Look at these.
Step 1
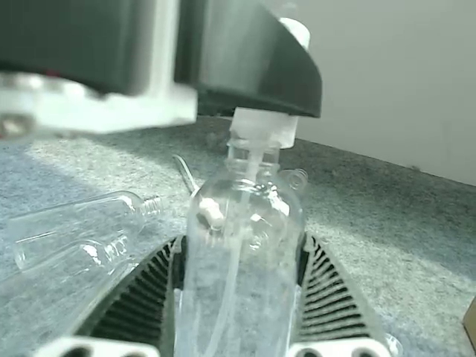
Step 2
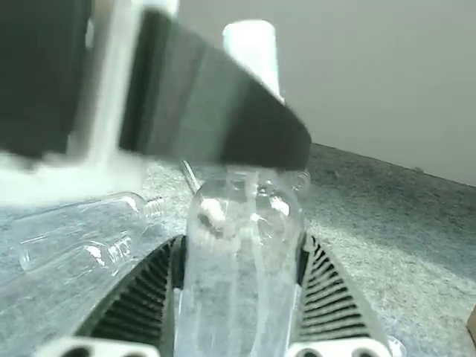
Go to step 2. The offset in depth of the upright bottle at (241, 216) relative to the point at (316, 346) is four centimetres.
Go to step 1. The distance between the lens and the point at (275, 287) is twelve centimetres.
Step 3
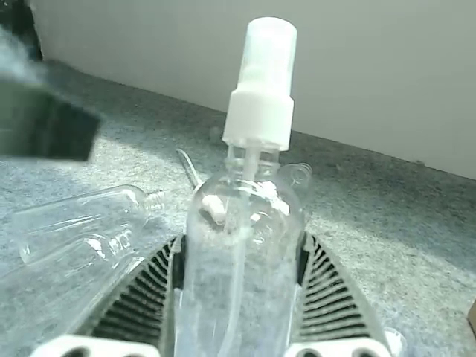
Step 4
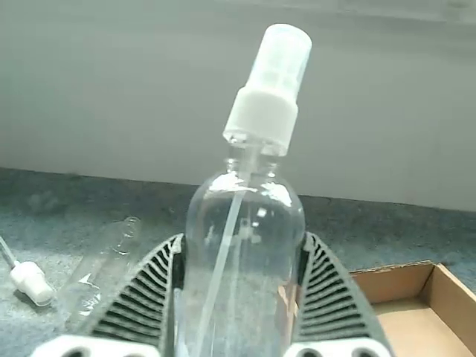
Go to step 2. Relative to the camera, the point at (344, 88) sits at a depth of forty-three centimetres.
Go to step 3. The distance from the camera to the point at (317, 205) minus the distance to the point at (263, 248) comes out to twenty-four centimetres.
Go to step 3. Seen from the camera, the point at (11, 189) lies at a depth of thirty-three centimetres.
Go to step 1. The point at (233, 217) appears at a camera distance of eleven centimetres.
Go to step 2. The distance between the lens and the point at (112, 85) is six centimetres.
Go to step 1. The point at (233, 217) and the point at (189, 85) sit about five centimetres from each other.
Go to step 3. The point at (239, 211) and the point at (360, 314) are four centimetres apart.
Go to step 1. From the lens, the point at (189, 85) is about seven centimetres away.
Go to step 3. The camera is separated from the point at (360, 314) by eight centimetres.
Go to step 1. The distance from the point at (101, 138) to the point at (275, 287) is thirty-nine centimetres.
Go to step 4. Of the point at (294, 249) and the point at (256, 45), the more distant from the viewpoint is the point at (256, 45).
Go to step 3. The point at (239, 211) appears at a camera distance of ten centimetres.
